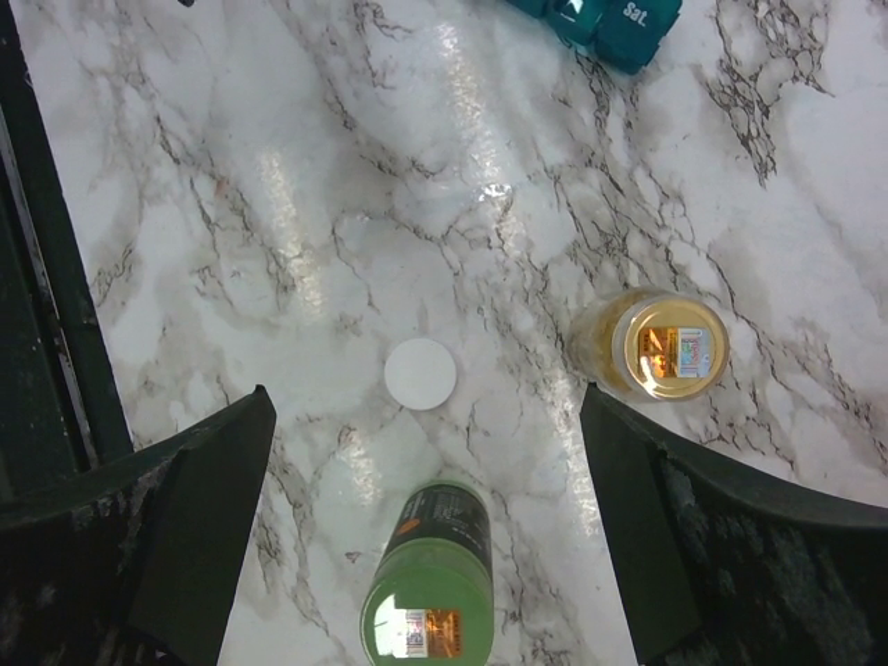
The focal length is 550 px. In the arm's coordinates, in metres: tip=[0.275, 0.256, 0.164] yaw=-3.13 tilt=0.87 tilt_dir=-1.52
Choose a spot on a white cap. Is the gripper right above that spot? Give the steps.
White cap: at (421, 368)
Spot straight below the gripper: (448, 373)
Gap right in the picture ≈ -0.015 m
Gap up in the picture ≈ 0.002 m
Picture right, in the arm's axes = (cos(yaw), sin(yaw)) = (cos(-3.13), sin(-3.13)) = (-1.000, -0.012)
Picture up, in the arm's axes = (-sin(yaw), cos(yaw)) = (0.012, -1.000)
Move = gap right × picture right + gap up × picture up = -0.015 × (-1.000, -0.012) + 0.002 × (0.012, -1.000) = (0.015, -0.002) m
New position = tip + move = (0.275, 0.256) + (0.015, -0.002) = (0.290, 0.254) m
Length of the move = √(0.015² + (-0.002)²) = 0.015 m
Lined up (within 0.02 m)? 0.015 < 0.02, so yes
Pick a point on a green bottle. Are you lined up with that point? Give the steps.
Green bottle: at (426, 613)
Spot straight below the gripper: (448, 373)
Gap right in the picture ≈ -0.005 m
Gap up in the picture ≈ -0.081 m
Picture right, in the arm's axes = (cos(yaw), sin(yaw)) = (cos(-3.13), sin(-3.13)) = (-1.000, -0.012)
Picture up, in the arm's axes = (-sin(yaw), cos(yaw)) = (0.012, -1.000)
Move = gap right × picture right + gap up × picture up = -0.005 × (-1.000, -0.012) + (-0.081) × (0.012, -1.000) = (0.004, 0.081) m
New position = tip + move = (0.275, 0.256) + (0.004, 0.081) = (0.279, 0.337) m
Length of the move = √(0.004² + 0.081²) = 0.081 m
Lined up (within 0.02 m)? 0.081 ≥ 0.02, so no
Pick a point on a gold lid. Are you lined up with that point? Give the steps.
Gold lid: at (676, 346)
Spot straight below the gripper: (448, 373)
Gap right in the picture ≈ 0.086 m
Gap up in the picture ≈ 0.015 m
Picture right, in the arm's axes = (cos(yaw), sin(yaw)) = (cos(-3.13), sin(-3.13)) = (-1.000, -0.012)
Picture up, in the arm's axes = (-sin(yaw), cos(yaw)) = (0.012, -1.000)
Move = gap right × picture right + gap up × picture up = 0.086 × (-1.000, -0.012) + 0.015 × (0.012, -1.000) = (-0.086, -0.016) m
New position = tip + move = (0.275, 0.256) + (-0.086, -0.016) = (0.189, 0.240) m
Length of the move = √((-0.086)² + (-0.016)²) = 0.087 m
Lined up (within 0.02 m)? 0.087 ≥ 0.02, so no
